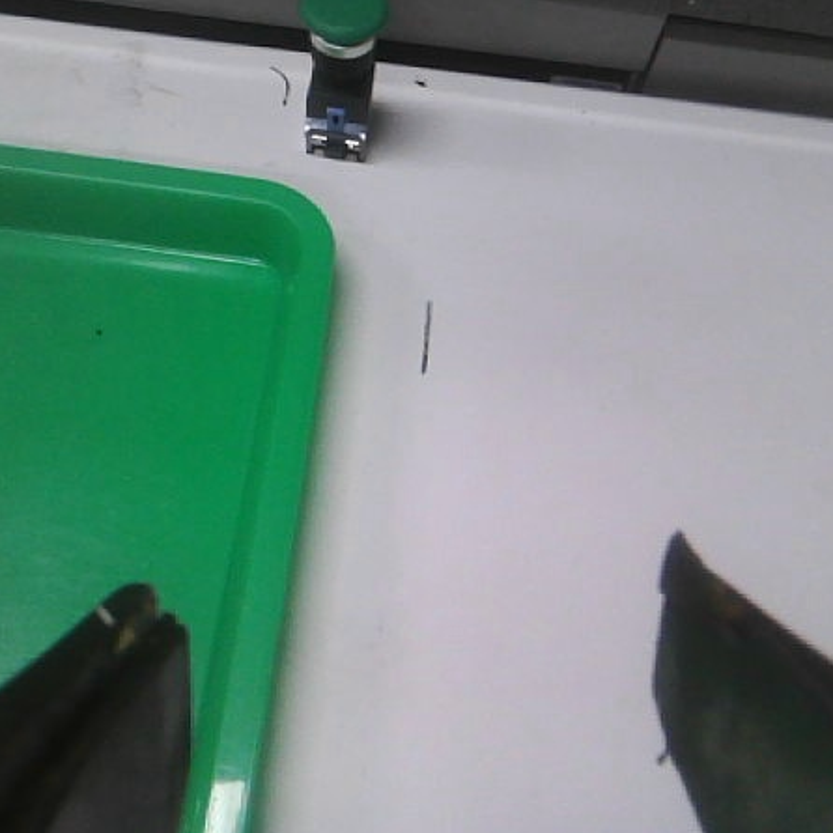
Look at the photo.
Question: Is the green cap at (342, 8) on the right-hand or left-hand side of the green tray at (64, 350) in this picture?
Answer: Right

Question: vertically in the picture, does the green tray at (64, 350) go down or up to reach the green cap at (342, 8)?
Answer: Up

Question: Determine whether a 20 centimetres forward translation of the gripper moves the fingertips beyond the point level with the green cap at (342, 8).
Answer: No

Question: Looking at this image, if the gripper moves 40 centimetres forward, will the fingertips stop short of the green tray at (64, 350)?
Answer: No

